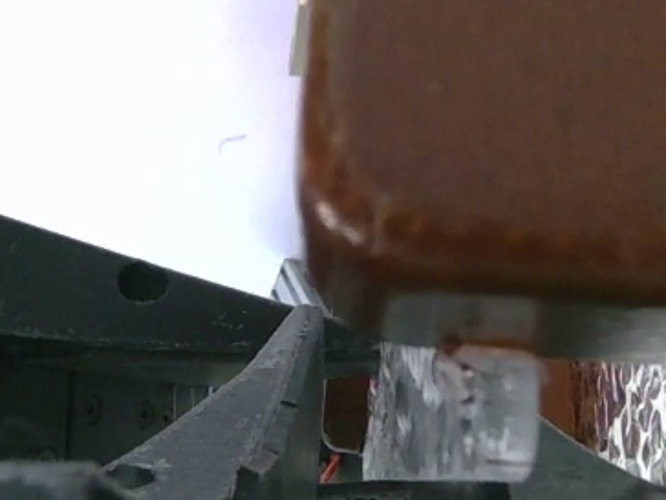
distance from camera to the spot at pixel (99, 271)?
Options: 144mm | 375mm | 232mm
144mm

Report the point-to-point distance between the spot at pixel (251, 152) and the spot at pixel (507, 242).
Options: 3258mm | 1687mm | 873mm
873mm

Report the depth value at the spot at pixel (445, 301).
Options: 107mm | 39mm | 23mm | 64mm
64mm

